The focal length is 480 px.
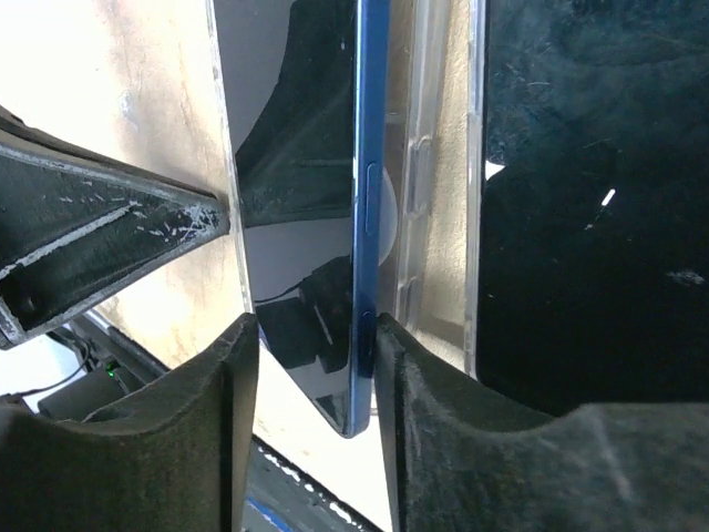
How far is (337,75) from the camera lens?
113 millimetres

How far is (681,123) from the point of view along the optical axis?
81mm

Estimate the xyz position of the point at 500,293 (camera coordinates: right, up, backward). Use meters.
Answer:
(0.035, -0.007, -0.118)

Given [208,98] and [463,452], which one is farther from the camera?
[208,98]

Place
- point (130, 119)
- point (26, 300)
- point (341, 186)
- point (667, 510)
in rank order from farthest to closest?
point (130, 119), point (26, 300), point (341, 186), point (667, 510)

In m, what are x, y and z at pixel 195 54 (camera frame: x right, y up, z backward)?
(-0.056, 0.075, -0.167)

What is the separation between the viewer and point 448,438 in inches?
2.84

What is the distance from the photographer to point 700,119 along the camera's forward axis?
0.262 ft

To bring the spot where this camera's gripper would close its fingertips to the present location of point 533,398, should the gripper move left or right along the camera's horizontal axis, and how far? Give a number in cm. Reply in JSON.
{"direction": "right", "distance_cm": 5.8}

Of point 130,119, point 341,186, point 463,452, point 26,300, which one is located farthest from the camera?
point 130,119

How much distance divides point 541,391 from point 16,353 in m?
0.646

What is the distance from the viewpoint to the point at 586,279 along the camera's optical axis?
0.103 meters

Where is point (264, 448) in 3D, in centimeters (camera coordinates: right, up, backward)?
(-5.3, -10.7, -27.7)

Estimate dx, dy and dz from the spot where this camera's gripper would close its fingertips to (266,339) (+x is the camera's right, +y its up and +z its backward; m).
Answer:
(-0.022, -0.011, -0.035)

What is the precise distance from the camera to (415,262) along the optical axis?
14.4 cm

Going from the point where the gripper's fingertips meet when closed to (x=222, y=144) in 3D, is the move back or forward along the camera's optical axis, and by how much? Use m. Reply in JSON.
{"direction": "forward", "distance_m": 0.030}

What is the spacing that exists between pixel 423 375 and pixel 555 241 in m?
0.040

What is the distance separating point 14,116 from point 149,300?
0.491 feet

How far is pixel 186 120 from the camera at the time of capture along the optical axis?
0.614 ft

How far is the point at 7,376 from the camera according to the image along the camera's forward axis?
56.2cm

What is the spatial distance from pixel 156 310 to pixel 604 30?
279 millimetres

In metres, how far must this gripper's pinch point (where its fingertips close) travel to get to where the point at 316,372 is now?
0.024

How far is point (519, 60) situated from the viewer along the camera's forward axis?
0.093 meters

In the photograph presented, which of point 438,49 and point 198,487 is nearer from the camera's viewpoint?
point 198,487

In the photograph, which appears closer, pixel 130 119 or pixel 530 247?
pixel 530 247

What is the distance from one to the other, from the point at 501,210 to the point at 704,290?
0.039m

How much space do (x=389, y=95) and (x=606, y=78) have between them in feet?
0.176
